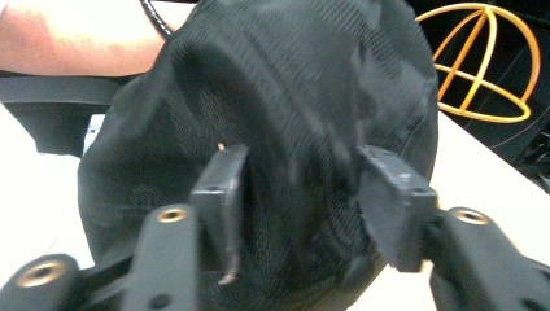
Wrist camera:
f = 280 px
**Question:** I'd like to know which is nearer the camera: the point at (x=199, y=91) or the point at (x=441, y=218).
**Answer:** the point at (x=441, y=218)

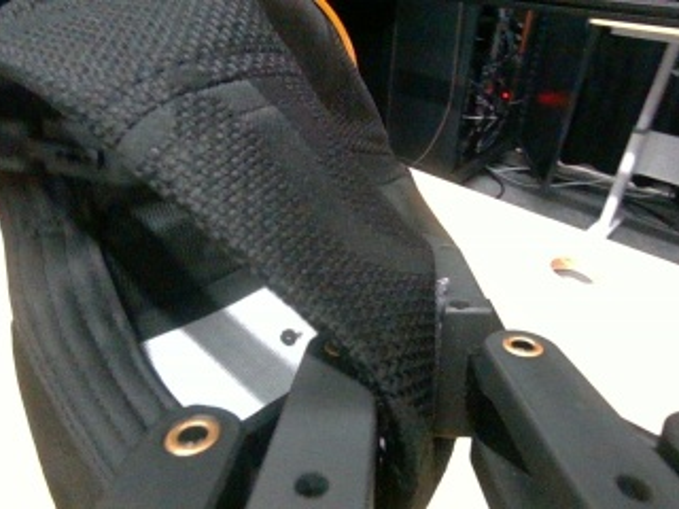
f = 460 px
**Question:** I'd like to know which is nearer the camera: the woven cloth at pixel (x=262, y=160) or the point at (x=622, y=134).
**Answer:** the woven cloth at pixel (x=262, y=160)

